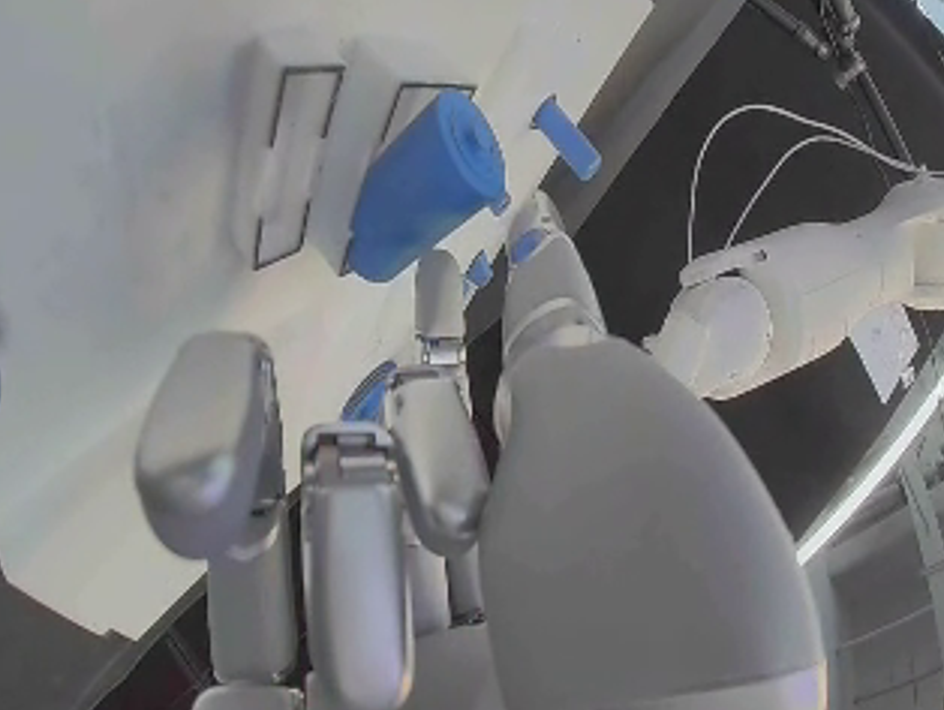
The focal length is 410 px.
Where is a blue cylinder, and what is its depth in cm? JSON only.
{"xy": [446, 163], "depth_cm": 11.0}
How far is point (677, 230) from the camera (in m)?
0.711
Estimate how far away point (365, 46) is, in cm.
9.2
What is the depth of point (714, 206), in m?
0.648
